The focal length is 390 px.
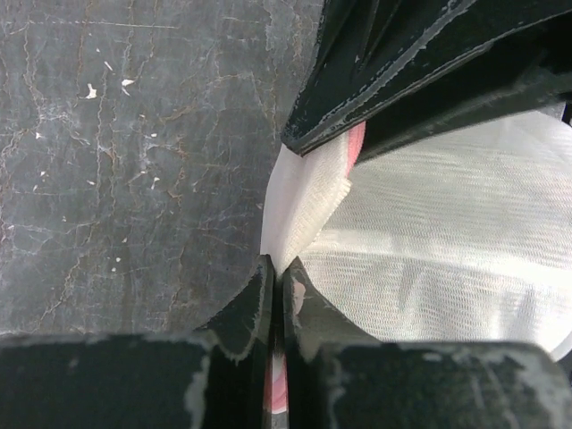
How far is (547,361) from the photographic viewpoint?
0.034 m

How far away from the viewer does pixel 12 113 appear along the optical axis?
259 mm

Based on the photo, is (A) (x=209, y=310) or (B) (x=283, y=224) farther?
(A) (x=209, y=310)

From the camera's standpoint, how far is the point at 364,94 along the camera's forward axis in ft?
0.359

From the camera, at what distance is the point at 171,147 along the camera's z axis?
0.273 meters

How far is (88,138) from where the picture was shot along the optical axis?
0.265m

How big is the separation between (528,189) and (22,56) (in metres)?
0.318

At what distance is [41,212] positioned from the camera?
0.257m

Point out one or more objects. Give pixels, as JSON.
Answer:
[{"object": "folded mesh", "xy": [452, 231]}]

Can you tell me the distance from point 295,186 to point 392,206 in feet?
0.183

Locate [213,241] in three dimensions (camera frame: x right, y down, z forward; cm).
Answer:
(-5.1, 1.9, 27.2)

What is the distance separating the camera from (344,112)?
0.115 metres

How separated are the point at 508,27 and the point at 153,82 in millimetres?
244

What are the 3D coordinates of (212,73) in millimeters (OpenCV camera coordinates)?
(-54, -103, 281)

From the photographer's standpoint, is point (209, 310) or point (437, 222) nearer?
point (437, 222)

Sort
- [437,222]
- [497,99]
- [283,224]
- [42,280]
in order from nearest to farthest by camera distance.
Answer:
[497,99] < [283,224] < [437,222] < [42,280]

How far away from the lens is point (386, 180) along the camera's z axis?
0.165 metres

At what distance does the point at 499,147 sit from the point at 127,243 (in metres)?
0.229
